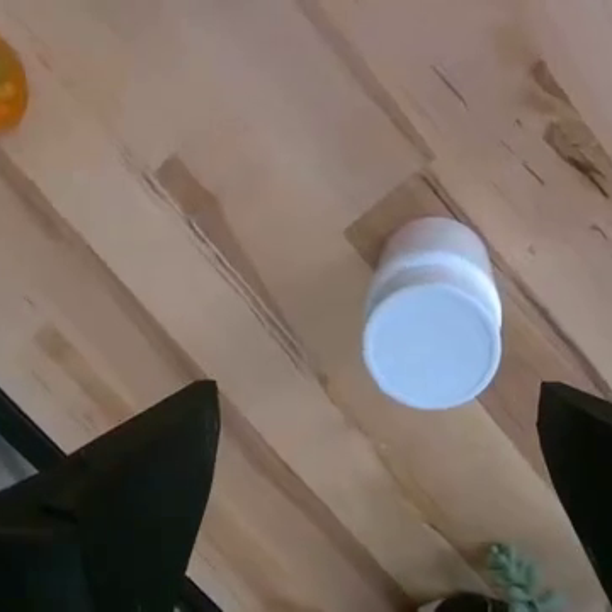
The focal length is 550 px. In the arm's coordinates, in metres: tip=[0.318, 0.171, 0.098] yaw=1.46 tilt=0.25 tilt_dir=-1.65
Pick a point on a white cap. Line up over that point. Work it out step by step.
White cap: at (432, 334)
Spot straight below the gripper: (409, 330)
Gap right in the picture ≈ 0.005 m
Gap up in the picture ≈ 0.000 m
Picture right, in the arm's axes = (cos(yaw), sin(yaw)) = (cos(1.46), sin(1.46)) = (0.111, 0.994)
Picture up, in the arm's axes = (-sin(yaw), cos(yaw)) = (-0.994, 0.111)
Move = gap right × picture right + gap up × picture up = 0.005 × (0.111, 0.994) + 0.000 × (-0.994, 0.111) = (0.001, 0.005) m
Target = tip + move = (0.318, 0.171) + (0.001, 0.005) = (0.319, 0.176) m
Length of the move = √(0.001² + 0.005²) = 0.005 m
Lined up before moving (within 0.02 m)? 0.005 < 0.02, so yes
